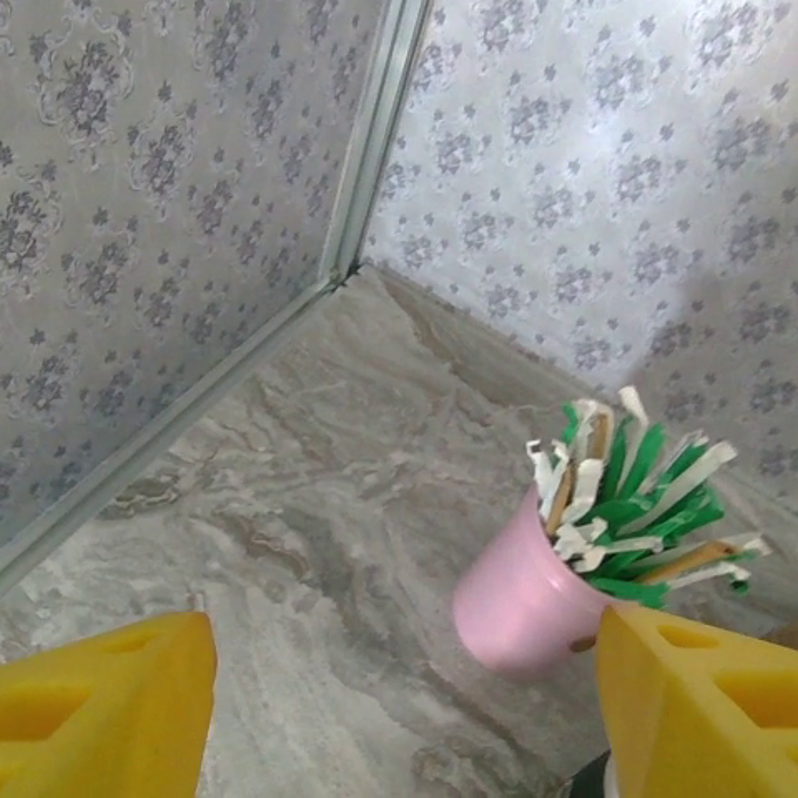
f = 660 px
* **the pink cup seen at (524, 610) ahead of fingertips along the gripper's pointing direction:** 27 centimeters
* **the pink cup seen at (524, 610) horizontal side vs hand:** right
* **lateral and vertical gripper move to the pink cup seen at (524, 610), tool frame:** right 8 centimeters, down 25 centimeters
